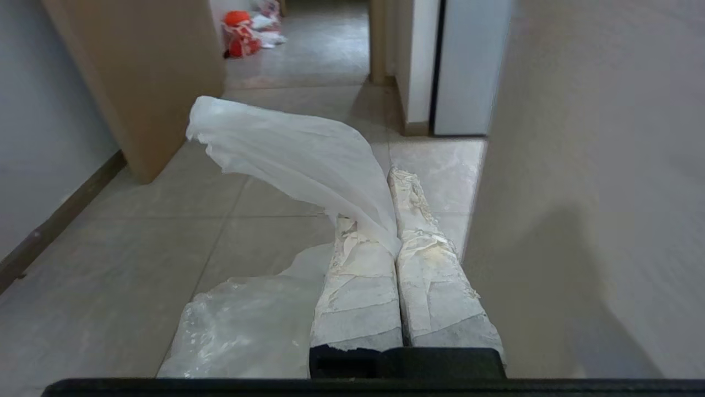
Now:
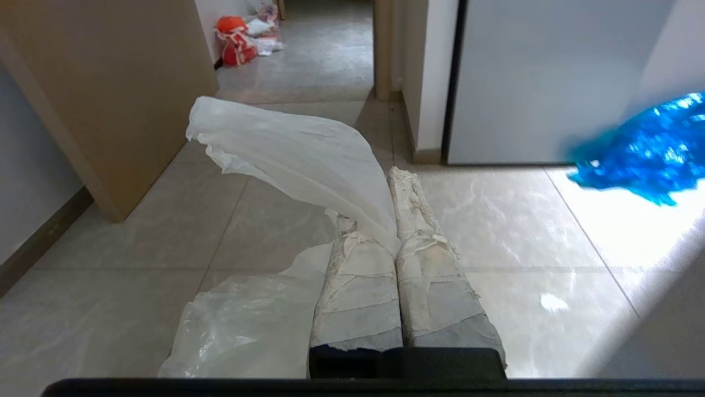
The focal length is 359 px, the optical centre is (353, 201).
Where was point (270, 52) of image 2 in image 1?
[273, 44]
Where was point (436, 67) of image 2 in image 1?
[422, 47]
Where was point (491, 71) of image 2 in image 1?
[469, 50]
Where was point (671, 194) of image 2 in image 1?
hidden
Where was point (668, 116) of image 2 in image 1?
hidden
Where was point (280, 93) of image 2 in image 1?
[284, 80]
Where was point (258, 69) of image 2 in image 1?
[263, 60]
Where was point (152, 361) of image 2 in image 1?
[186, 282]
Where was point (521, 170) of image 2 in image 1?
hidden
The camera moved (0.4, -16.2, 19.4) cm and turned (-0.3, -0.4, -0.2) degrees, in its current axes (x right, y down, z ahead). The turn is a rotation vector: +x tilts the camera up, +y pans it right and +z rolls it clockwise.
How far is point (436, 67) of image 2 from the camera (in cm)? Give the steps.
Same point in image 1: (422, 47)
Lens distortion: small
With the camera's turn undone = (422, 47) rotated by (0.3, 0.4, 0.2) degrees = (425, 45)
Shift in y = 45 - 67 = -22 px
Pixels from centre = 45 - 201 = -156 px
Depth = (focal length * move down - pixels from centre * move ahead) / shift = (359 * (-16.2) - (-156) * 19.4) / (-22) = (-5815.8 - (-3026.4)) / (-22) = -2789.4 / (-22) = 126.8 cm
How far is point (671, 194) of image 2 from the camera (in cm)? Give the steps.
Same point in image 1: hidden, so can't triangulate
Depth ~ 130.6 cm
